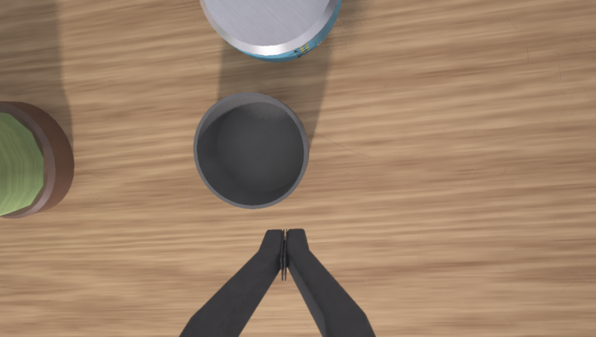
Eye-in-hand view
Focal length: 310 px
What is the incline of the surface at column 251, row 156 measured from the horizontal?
0 degrees.
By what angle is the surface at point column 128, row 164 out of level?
0 degrees.
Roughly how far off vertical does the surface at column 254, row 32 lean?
90 degrees.
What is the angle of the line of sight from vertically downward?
12 degrees.
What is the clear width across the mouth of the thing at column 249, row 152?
6.9 centimetres.
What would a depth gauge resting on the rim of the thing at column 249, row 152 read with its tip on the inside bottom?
2.9 centimetres.
